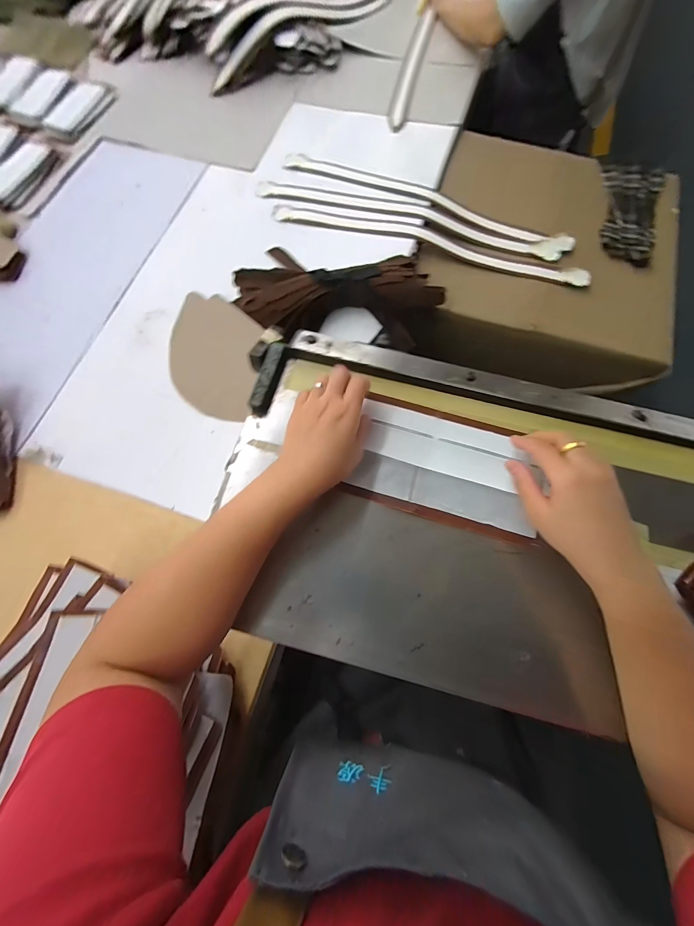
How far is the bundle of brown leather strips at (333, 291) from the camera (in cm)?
54.1
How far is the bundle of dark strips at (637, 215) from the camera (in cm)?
63.2
